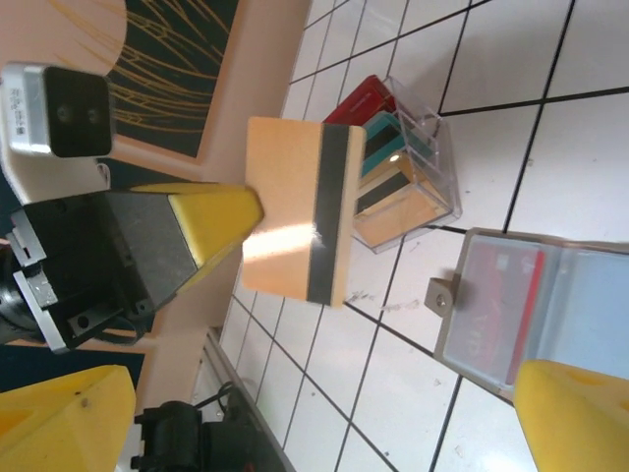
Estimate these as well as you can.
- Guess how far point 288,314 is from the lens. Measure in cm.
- It's roughly 52.0 cm from the lens.
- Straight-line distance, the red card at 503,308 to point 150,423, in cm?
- Somewhere around 41.3 cm.
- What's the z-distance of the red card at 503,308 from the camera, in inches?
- Looks like 9.9 in.
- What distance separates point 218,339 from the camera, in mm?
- Roughly 744 mm.
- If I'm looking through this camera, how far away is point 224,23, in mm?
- Maybe 706 mm.
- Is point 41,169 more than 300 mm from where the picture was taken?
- No.
